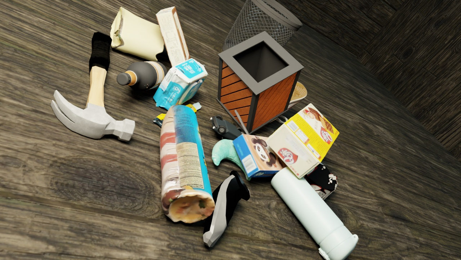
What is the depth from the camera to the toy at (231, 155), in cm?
70.5
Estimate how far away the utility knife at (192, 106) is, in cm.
74.1
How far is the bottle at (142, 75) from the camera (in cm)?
67.5
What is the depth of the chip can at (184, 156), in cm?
57.5
